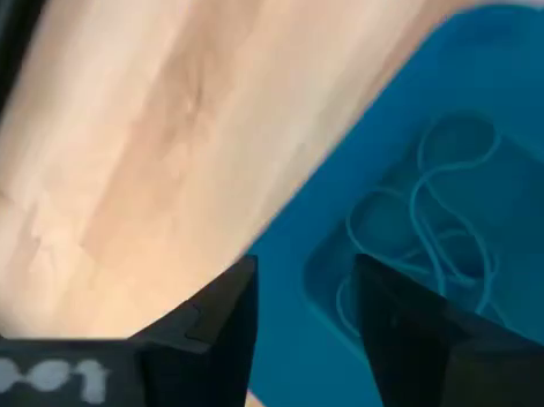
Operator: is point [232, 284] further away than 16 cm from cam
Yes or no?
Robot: no
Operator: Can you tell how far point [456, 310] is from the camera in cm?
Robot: ~7.0 cm
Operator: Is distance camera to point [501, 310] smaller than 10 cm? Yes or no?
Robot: no
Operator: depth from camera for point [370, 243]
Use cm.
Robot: ~16.2 cm
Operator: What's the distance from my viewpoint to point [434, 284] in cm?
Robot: ~15.4 cm
